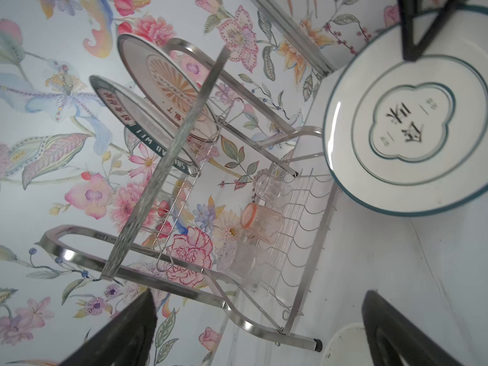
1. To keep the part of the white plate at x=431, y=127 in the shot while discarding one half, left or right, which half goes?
Left.
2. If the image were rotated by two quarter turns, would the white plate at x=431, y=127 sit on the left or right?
Left.
